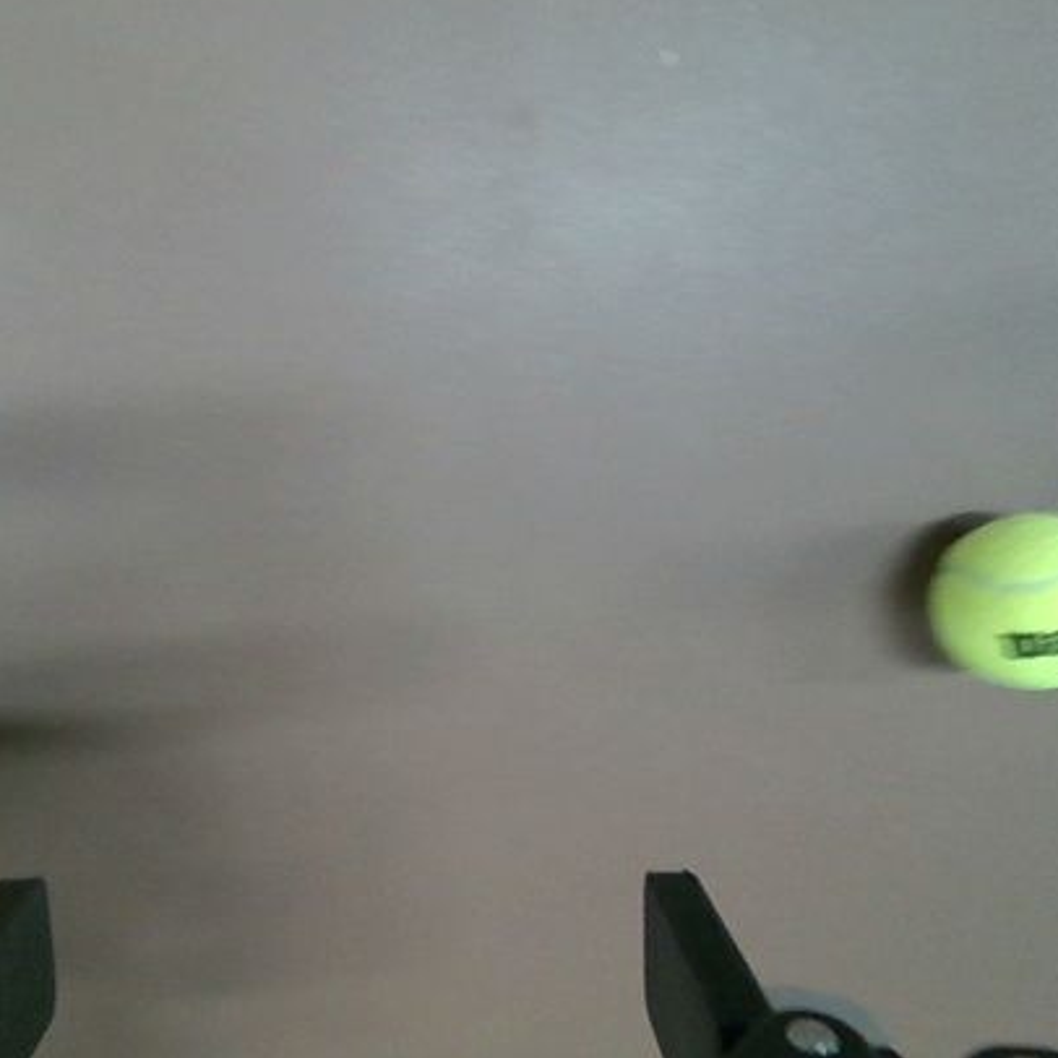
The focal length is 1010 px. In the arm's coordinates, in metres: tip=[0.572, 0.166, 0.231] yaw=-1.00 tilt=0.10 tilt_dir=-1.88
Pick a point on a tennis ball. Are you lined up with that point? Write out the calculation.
Tennis ball: at (1038, 598)
Spot straight below the gripper: (341, 563)
Gap right in the image: about 0.250 m
Gap up in the image: about -0.007 m
Image right, in the arm's axes = (cos(yaw), sin(yaw)) = (cos(-1.00), sin(-1.00)) = (0.540, -0.841)
Image up, in the arm's axes = (-sin(yaw), cos(yaw)) = (0.841, 0.540)
Move = gap right * image right + gap up * image up = 0.250 * (0.540, -0.841) + (-0.007) * (0.841, 0.540) = (0.129, -0.214) m
Goal = tip + move = (0.572, 0.166) + (0.129, -0.214) = (0.701, -0.048) m
Distance to move = sqrt(0.129^2 + (-0.214)^2) = 0.250 m
Lined up (within 0.02 m)? 0.250 >= 0.02, so no
